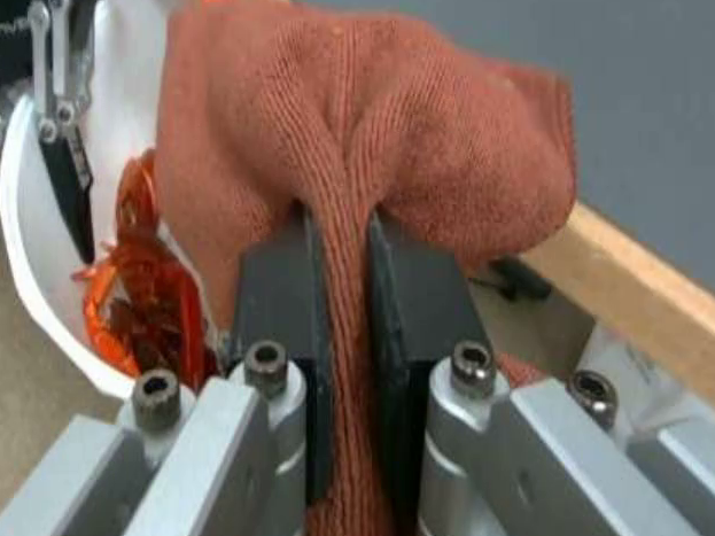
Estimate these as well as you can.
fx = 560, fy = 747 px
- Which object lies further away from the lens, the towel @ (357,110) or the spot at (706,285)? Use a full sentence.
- When the towel @ (357,110) and the spot at (706,285) are compared by camera distance, the farther is the spot at (706,285).
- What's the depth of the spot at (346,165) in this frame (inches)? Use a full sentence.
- Seen from the camera, the spot at (346,165) lies at a depth of 5.2 in.
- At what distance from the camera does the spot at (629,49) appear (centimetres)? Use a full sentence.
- In this image, the depth of the spot at (629,49) is roughly 27.6 cm.
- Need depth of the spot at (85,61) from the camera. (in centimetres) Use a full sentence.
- The spot at (85,61) lies at roughly 27.4 cm from the camera.
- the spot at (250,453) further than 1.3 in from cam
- yes
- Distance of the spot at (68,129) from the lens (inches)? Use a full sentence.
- From the viewpoint of this photo, the spot at (68,129) is 10.7 in away.
